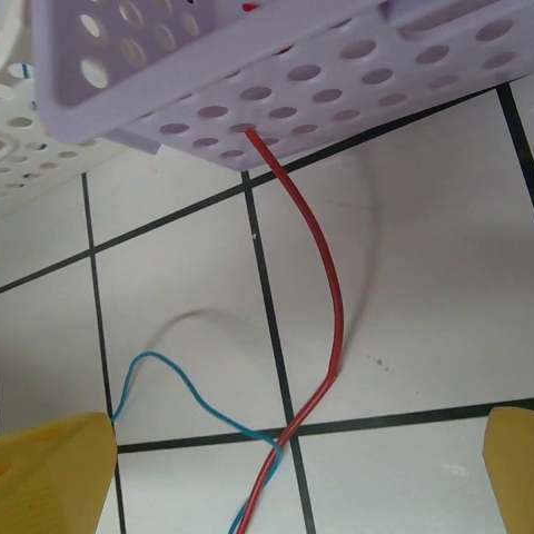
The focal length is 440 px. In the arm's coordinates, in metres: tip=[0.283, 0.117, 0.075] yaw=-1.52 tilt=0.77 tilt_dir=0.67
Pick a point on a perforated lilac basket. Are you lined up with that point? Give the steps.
Perforated lilac basket: at (147, 75)
Where the gripper would land if lowered straight down: (391, 395)
Offset right in the picture ≈ -0.025 m
Offset up in the picture ≈ 0.079 m
Picture right, in the arm's axes = (cos(yaw), sin(yaw)) = (cos(-1.52), sin(-1.52)) = (0.051, -0.999)
Picture up, in the arm's axes = (-sin(yaw), cos(yaw)) = (0.999, 0.051)
Move = offset right × picture right + offset up × picture up = -0.025 × (0.051, -0.999) + 0.079 × (0.999, 0.051) = (0.078, 0.029) m
New position = tip + move = (0.283, 0.117) + (0.078, 0.029) = (0.361, 0.146) m
Distance to move = √(0.078² + 0.029²) = 0.083 m
Lined up (within 0.02 m)? 0.083 ≥ 0.02, so no
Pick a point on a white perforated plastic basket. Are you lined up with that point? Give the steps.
White perforated plastic basket: at (11, 158)
Where the gripper would land if lowered straight down: (391, 395)
Offset right in the picture ≈ -0.157 m
Offset up in the picture ≈ 0.102 m
Picture right, in the arm's axes = (cos(yaw), sin(yaw)) = (cos(-1.52), sin(-1.52)) = (0.051, -0.999)
Picture up, in the arm's axes = (-sin(yaw), cos(yaw)) = (0.999, 0.051)
Move = offset right × picture right + offset up × picture up = -0.157 × (0.051, -0.999) + 0.102 × (0.999, 0.051) = (0.094, 0.162) m
New position = tip + move = (0.283, 0.117) + (0.094, 0.162) = (0.377, 0.279) m
Distance to move = √(0.094² + 0.162²) = 0.187 m
Lined up (within 0.02 m)? 0.187 ≥ 0.02, so no
